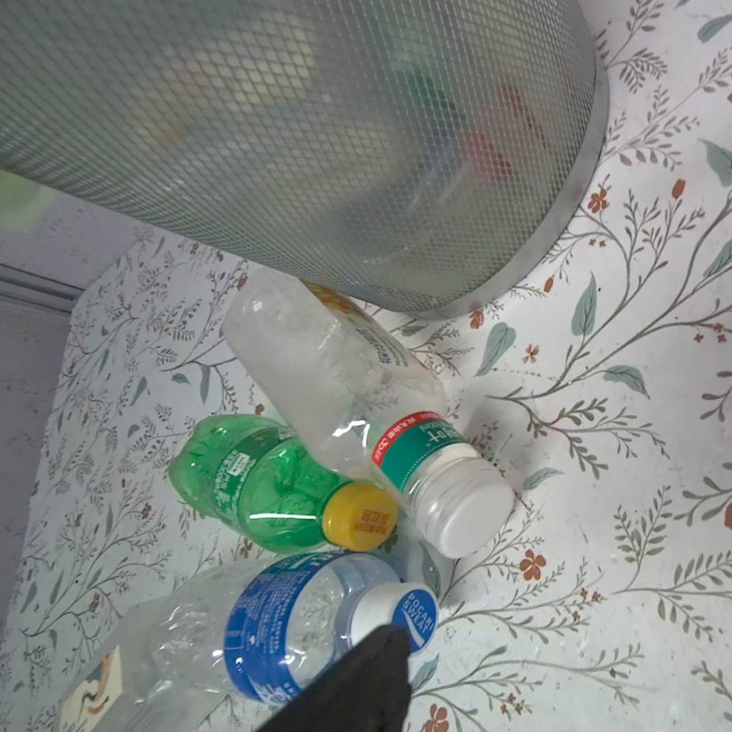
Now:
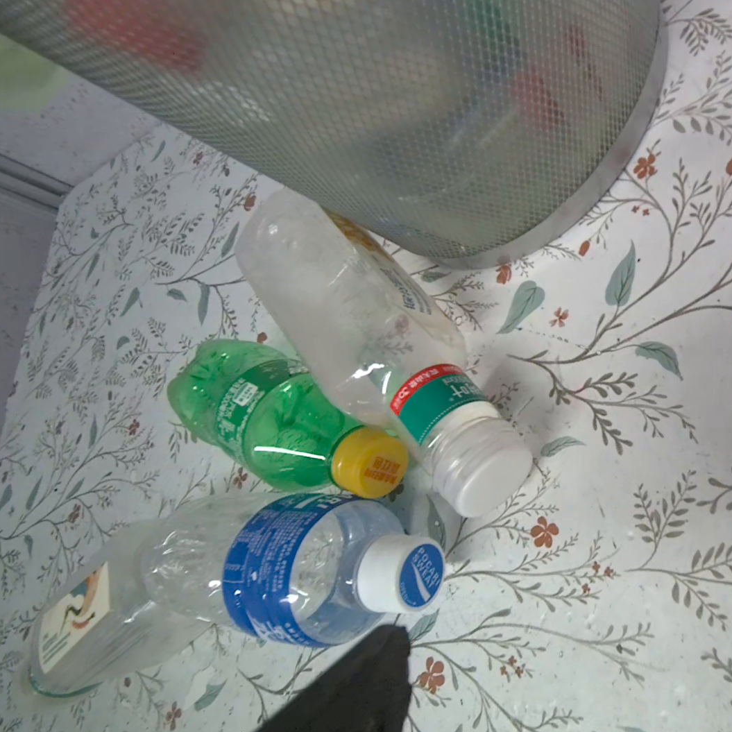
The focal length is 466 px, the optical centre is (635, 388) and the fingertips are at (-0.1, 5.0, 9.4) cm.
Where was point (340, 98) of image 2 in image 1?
[294, 178]
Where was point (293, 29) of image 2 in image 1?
[242, 124]
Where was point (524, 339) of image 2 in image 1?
[500, 379]
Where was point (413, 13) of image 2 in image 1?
[352, 95]
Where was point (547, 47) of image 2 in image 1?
[484, 106]
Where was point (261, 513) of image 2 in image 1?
[259, 578]
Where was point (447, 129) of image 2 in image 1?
[407, 193]
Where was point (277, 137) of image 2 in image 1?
[242, 220]
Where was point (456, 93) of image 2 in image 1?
[409, 159]
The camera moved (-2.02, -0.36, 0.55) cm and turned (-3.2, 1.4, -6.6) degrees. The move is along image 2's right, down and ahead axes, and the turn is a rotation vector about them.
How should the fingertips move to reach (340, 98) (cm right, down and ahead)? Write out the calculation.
In image 1: (294, 178)
Lens distortion: small
Corrected for the turn = (294, 178) rotated by (3.2, -1.4, 6.6) degrees = (295, 101)
Parallax in x = 295 − 340 = -45 px
Pixels from centre = 295 − 635 = -340 px
Depth = (focal length × move right − pixels from centre × move ahead) / parallax = (466 × (-2.02) − (-340) × 0.55) / (-45) = (-941.32 − (-187)) / (-45) = -754.32 / (-45) = 16.8 cm
Right of the camera ≈ -10.7 cm
Down from the camera ≈ -9.8 cm
From the fingertips = (right, down, depth) − fingertips = (-10.7, -9.8, 16.8) − (-0.1, 5.0, 9.4) = (-10.6, -14.8, 7.4) cm
Between the fingers? no
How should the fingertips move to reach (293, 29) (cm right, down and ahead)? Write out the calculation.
In image 1: (242, 124)
Lens distortion: small
Corrected for the turn = (242, 124) rotated by (3.2, -1.4, 6.6) degrees = (243, 35)
Parallax in x = 243 − 293 = -50 px
Pixels from centre = 243 − 635 = -392 px
Depth = (focal length × move right − pixels from centre × move ahead) / parallax = (466 × (-2.02) − (-392) × 0.55) / (-50) = (-941.32 − (-215.6)) / (-50) = -725.72 / (-50) = 14.5 cm
Right of the camera ≈ -10.7 cm
Down from the camera ≈ -10.5 cm
From the fingertips = (right, down, depth) − fingertips = (-10.7, -10.5, 14.5) − (-0.1, 5.0, 9.4) = (-10.6, -15.5, 5.1) cm
Between the fingers? no
